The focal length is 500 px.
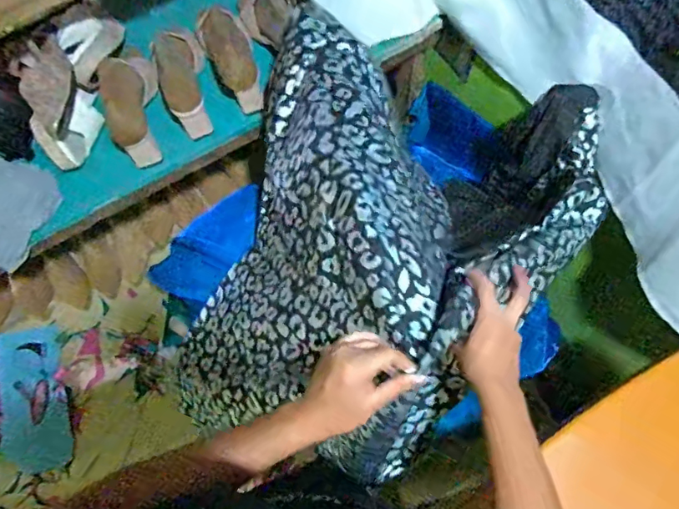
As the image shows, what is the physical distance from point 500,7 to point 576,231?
449 mm

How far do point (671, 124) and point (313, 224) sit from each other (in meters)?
0.491

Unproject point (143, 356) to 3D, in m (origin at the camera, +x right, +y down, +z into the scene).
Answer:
(-0.556, 0.298, 1.426)

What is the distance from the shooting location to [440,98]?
1113 mm

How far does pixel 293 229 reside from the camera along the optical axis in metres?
0.673

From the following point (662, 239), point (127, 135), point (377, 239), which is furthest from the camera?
point (127, 135)

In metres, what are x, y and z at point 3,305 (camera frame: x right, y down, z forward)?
(-0.846, 0.138, 1.305)

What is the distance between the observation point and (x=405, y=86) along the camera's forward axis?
1.137 meters

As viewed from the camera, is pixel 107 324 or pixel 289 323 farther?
pixel 107 324

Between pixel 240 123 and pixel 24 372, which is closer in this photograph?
pixel 240 123

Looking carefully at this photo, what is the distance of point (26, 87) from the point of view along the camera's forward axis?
0.828m

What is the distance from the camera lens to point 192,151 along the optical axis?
2.941 ft

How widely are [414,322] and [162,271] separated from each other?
650mm

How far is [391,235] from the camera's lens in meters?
0.546

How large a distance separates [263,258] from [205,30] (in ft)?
1.462

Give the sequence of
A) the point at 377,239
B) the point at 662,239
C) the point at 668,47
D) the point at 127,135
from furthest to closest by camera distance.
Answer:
the point at 127,135 → the point at 662,239 → the point at 668,47 → the point at 377,239

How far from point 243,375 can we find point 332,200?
0.278 metres

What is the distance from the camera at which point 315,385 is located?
0.430m

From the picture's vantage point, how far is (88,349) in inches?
56.06

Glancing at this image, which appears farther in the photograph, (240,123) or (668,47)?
(240,123)

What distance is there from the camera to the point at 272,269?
0.751m

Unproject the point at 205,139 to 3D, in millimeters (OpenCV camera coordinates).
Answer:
(-228, -192, 904)

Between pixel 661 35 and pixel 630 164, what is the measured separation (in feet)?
0.627
